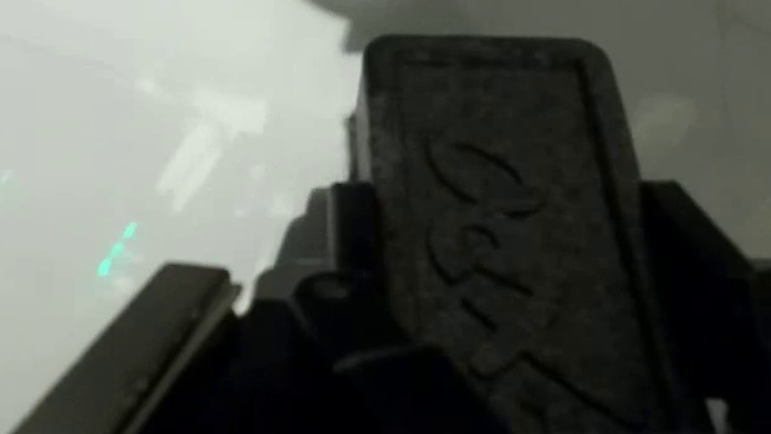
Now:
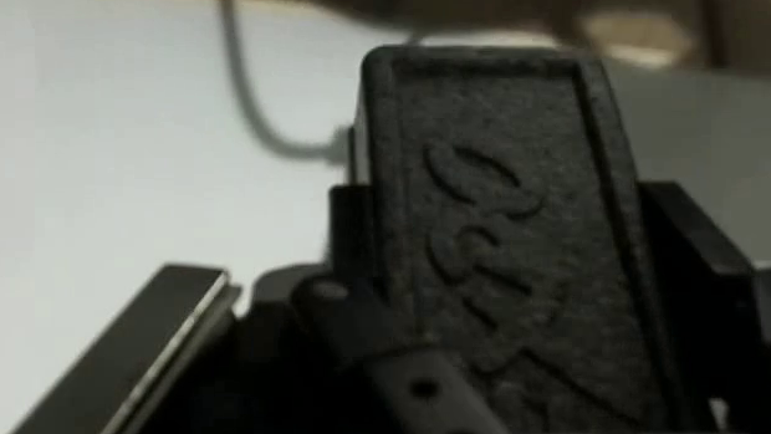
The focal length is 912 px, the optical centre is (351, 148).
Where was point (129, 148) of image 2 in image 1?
out of view
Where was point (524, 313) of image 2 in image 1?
moved
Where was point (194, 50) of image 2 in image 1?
out of view
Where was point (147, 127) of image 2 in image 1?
out of view
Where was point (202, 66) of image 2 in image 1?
out of view
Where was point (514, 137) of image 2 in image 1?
moved
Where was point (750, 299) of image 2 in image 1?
on the gripper
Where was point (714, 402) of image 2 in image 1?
on the gripper
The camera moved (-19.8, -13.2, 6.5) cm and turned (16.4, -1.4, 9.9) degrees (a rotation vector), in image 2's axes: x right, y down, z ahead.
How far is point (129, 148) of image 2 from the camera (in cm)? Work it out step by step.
Same point in image 1: out of view, so can't triangulate
Depth ~ 41.4 cm
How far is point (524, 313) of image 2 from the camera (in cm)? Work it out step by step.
Same point in image 1: it moved, so can't triangulate
Depth ~ 14.6 cm
